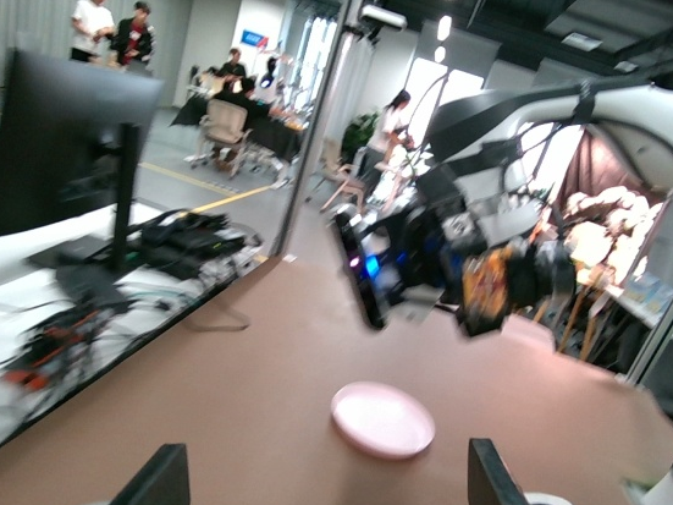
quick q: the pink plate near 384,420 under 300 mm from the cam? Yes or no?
No.
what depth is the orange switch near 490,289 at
473 mm.
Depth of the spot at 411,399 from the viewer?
940 mm.
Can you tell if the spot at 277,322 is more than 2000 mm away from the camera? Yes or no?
No.
